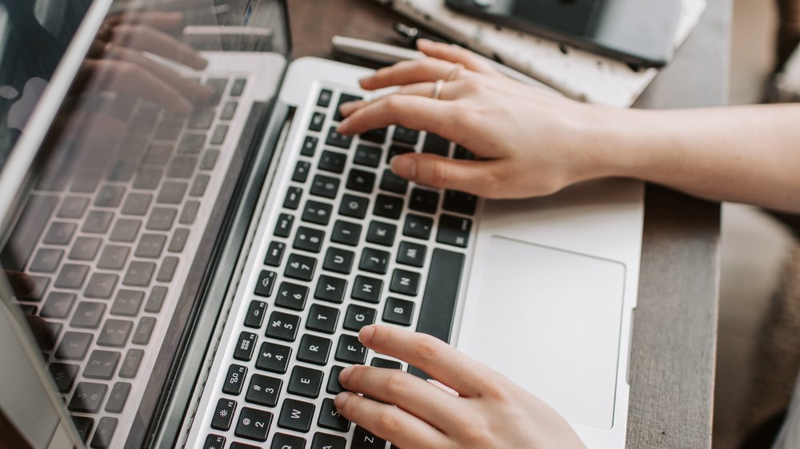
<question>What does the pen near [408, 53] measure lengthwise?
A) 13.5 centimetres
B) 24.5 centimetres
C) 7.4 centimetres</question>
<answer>A</answer>
